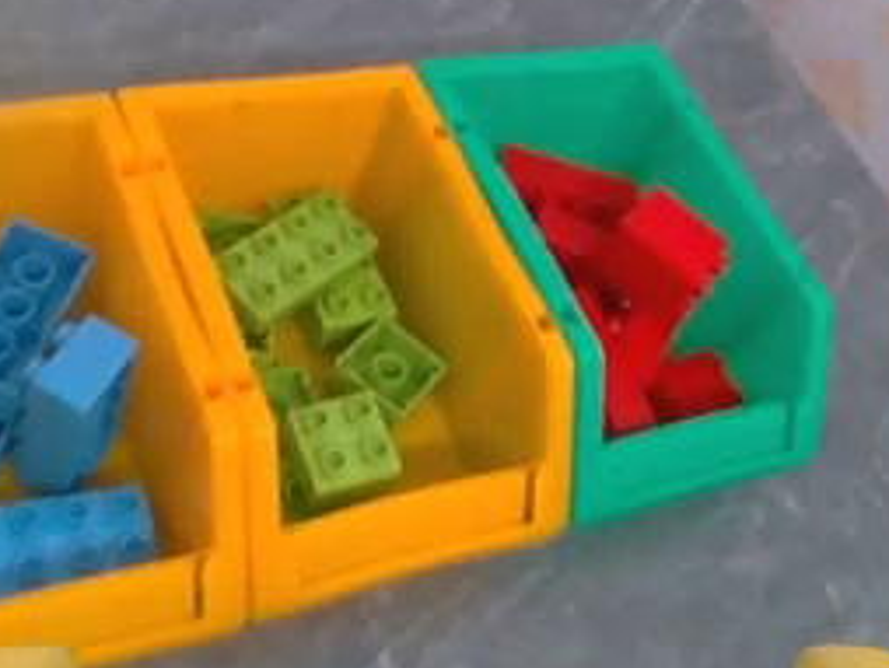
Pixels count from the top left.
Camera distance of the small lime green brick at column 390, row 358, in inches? 20.1 inches
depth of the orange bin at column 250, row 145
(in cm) 51.6 centimeters
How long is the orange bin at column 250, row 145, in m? 0.180 meters
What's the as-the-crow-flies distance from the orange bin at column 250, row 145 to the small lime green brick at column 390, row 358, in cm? 9.5 centimeters
